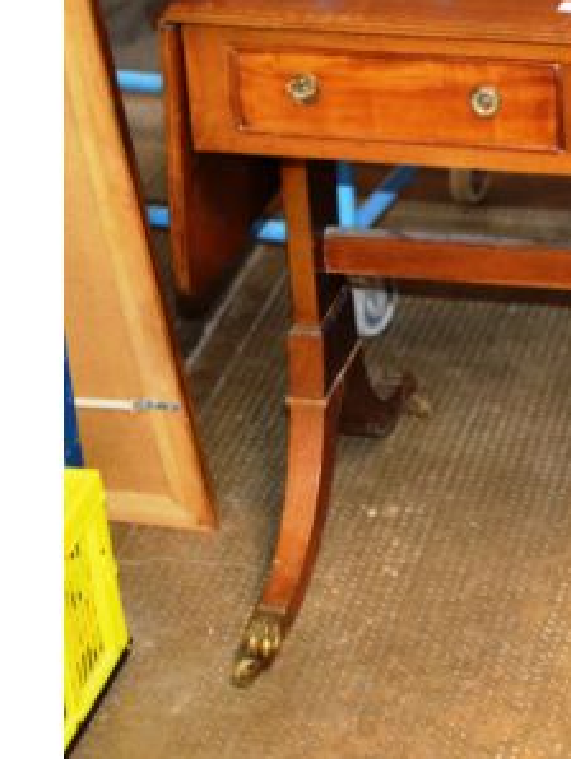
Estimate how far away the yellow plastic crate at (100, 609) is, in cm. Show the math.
Edges: (69, 468), (69, 749)
Physical size: about 33.5 cm
Size in pixels = 749 - 468 = 281 px
Focal length: about 2150 px
Depth = focal length * physical size / size in pixels = 2150 * 33.5 / 281 = 256.3 cm
